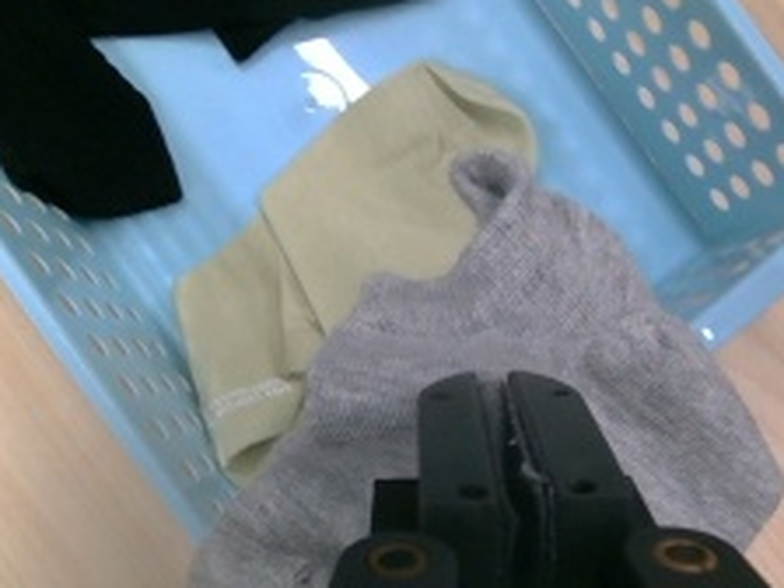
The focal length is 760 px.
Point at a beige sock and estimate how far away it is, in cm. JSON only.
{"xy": [351, 250], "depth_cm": 27.7}
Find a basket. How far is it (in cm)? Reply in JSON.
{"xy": [715, 131], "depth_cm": 24.7}
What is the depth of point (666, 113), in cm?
26.5
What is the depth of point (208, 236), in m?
0.290
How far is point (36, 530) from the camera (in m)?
0.293
